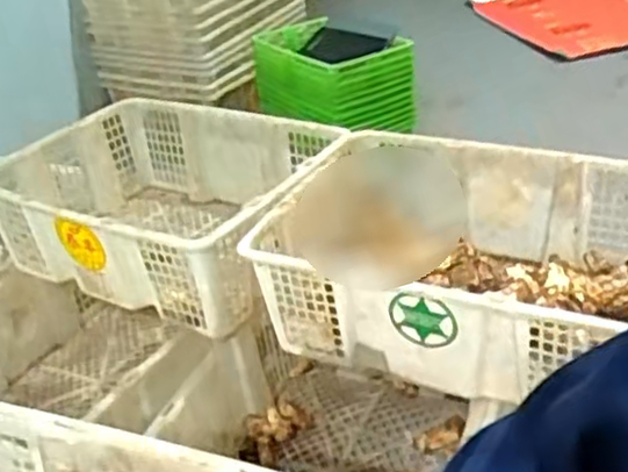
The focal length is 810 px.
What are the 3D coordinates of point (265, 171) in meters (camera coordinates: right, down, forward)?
(-0.081, -0.107, 1.336)

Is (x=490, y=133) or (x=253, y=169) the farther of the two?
(x=490, y=133)

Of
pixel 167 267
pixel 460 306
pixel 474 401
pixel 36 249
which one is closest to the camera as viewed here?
pixel 460 306

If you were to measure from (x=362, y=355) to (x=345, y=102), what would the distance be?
82.6cm

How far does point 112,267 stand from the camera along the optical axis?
3.616 ft

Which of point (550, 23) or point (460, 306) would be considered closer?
point (460, 306)

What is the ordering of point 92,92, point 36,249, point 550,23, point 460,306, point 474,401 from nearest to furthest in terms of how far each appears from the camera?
point 460,306, point 474,401, point 36,249, point 92,92, point 550,23

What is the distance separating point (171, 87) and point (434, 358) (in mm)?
1236

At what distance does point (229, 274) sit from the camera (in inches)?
44.44

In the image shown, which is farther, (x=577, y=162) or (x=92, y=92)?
(x=92, y=92)

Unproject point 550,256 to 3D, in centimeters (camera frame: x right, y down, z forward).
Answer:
(32.7, 2.8, 111.2)

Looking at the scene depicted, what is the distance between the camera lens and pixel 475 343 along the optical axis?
2.846 ft

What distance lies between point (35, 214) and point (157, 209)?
0.278 m

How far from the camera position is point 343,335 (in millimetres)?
973

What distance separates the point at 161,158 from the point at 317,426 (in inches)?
23.54

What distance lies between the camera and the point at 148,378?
1.091 meters

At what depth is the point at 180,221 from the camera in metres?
1.333

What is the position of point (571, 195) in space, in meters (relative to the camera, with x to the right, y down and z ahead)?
(0.348, -0.054, 1.089)

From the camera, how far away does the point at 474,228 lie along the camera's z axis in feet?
3.825

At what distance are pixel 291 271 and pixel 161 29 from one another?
1.111 meters

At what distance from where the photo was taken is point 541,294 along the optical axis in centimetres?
101.4

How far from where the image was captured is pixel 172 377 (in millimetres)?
1116

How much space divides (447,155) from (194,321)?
41.7cm
